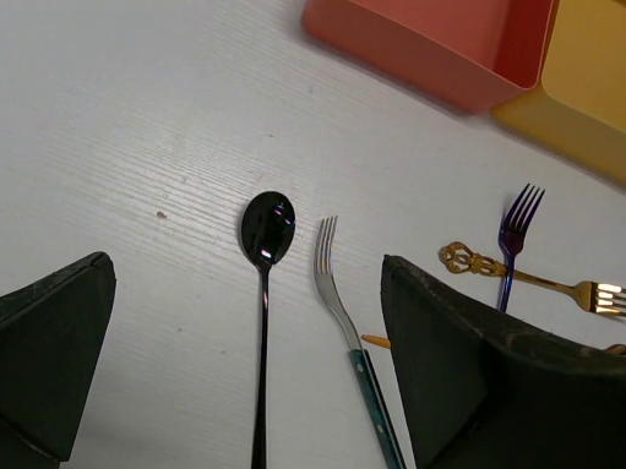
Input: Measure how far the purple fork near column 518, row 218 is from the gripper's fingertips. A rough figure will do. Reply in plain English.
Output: Roughly 344 mm.
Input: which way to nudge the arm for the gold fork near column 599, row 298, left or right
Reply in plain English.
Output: For the gold fork near column 599, row 298, it's right.
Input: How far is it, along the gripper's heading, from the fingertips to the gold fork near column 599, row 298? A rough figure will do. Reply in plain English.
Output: 125 mm.
